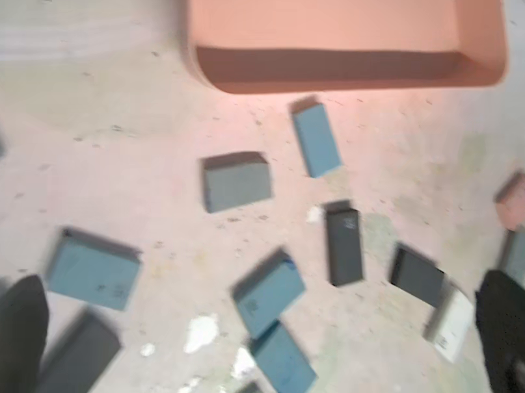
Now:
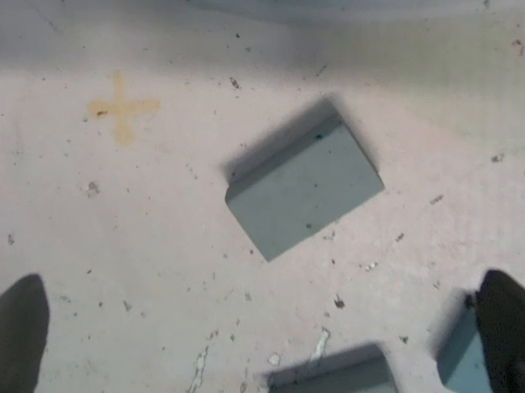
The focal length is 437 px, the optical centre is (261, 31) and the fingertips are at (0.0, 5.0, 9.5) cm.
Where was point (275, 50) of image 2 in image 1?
out of view
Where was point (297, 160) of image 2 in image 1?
out of view
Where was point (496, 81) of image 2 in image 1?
[75, 95]
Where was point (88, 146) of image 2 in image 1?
out of view
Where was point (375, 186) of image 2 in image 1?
[0, 161]
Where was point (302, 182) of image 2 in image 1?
out of view
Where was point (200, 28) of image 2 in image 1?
out of view
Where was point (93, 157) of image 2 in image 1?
out of view
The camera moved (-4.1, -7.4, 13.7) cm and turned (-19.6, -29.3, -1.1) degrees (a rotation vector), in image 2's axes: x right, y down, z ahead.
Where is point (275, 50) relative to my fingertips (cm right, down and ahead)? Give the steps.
In image 1: out of view, so can't triangulate
Depth ≈ 13.7 cm
Right of the camera = (x - centre x) × depth / focal length = (275 - 261) × 13.7 / 437 = 0.4 cm
Down from the camera = (y - centre y) × depth / focal length = (50 - 31) × 13.7 / 437 = 0.6 cm
From the fingertips = (right, down, depth) - fingertips = (0.4, 0.6, 13.7) - (0.0, 5.0, 9.5) = (0.4, -4.4, 4.2) cm
Is that point where the fingertips would close? no
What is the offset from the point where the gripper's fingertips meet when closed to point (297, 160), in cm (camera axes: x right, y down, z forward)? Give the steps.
In image 1: out of view, so can't triangulate
Depth ≈ 13.3 cm
Right of the camera ≈ 1.1 cm
Down from the camera ≈ 3.7 cm
From the fingertips = (right, down, depth) - fingertips = (1.1, 3.7, 13.3) - (0.0, 5.0, 9.5) = (1.1, -1.3, 3.8) cm
Is that point where the fingertips would close? no
